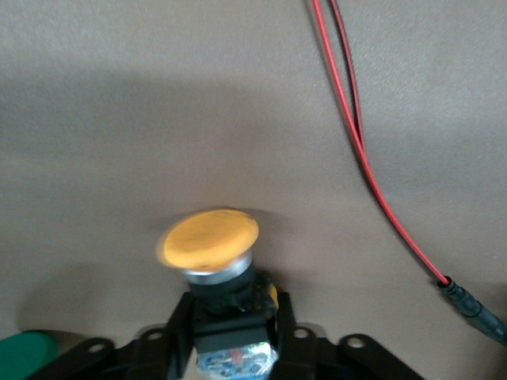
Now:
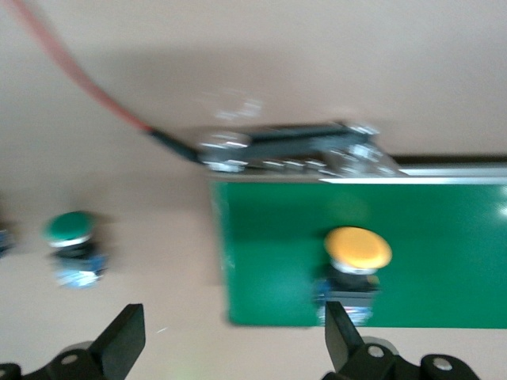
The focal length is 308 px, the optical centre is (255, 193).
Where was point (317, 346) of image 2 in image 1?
out of view
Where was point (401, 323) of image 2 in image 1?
out of view
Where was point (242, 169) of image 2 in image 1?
out of view
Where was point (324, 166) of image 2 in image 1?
out of view
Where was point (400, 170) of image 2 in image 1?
out of view
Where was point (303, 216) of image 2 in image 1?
out of view
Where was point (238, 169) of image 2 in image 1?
out of view
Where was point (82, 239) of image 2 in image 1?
out of view
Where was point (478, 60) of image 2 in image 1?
out of view
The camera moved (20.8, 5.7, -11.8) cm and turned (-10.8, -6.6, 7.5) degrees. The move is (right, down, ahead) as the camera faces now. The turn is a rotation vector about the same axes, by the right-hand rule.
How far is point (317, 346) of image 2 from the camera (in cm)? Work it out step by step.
In image 1: out of view, so can't triangulate
Depth ≈ 41.0 cm
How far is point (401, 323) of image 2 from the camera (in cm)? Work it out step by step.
In image 1: out of view, so can't triangulate
Depth ≈ 27.1 cm
